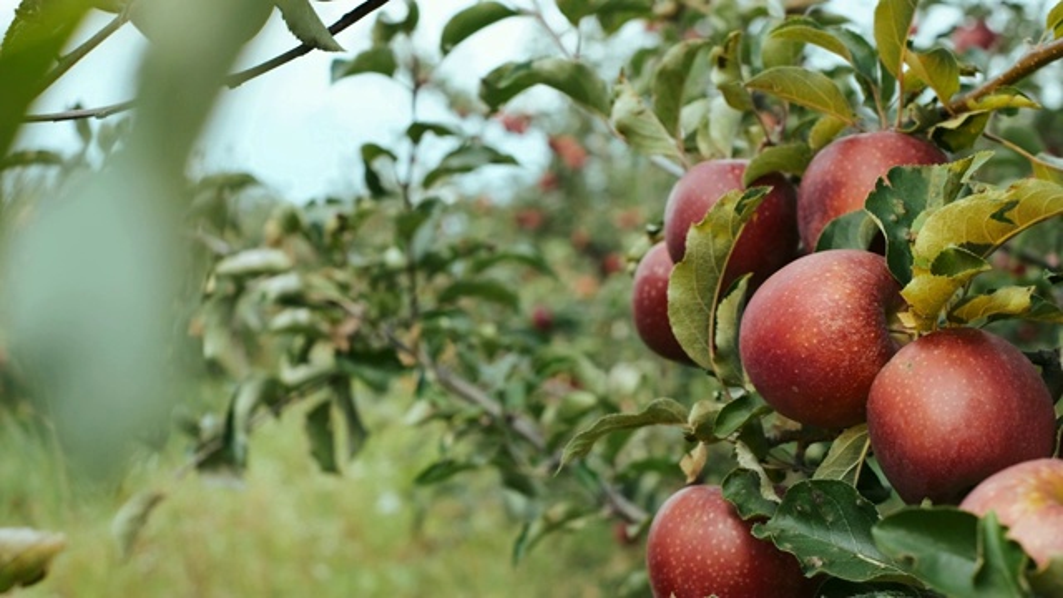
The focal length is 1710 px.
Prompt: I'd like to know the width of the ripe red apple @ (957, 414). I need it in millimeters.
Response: 70 mm

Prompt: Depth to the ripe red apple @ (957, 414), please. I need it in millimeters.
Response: 650 mm

